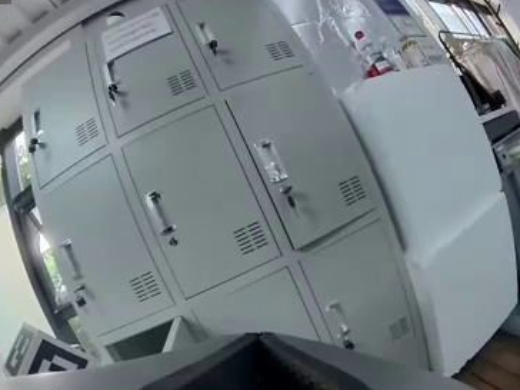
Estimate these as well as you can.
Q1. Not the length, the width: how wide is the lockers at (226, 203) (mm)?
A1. 221 mm

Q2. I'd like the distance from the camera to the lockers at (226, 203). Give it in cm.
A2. 50.7 cm

